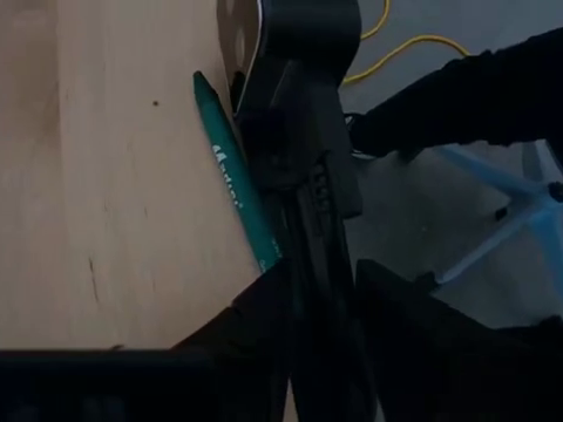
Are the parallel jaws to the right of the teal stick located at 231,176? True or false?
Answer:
true
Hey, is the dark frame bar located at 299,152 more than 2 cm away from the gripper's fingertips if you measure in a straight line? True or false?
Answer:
true
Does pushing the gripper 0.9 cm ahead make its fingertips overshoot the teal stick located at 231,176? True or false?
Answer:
false
